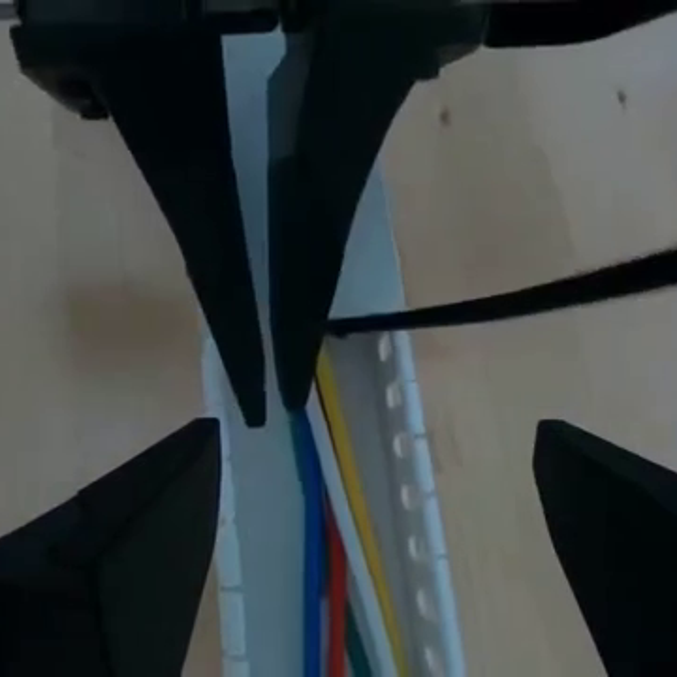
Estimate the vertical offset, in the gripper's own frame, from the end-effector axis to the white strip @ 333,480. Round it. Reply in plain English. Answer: The TCP, moving up or down in gripper coordinates to center on the white strip @ 333,480, needs to go 5 centimetres down.
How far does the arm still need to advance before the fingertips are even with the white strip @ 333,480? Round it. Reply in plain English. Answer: Only counting the approach direction, the white strip @ 333,480 is forward of the fingertip plane by 6 centimetres.
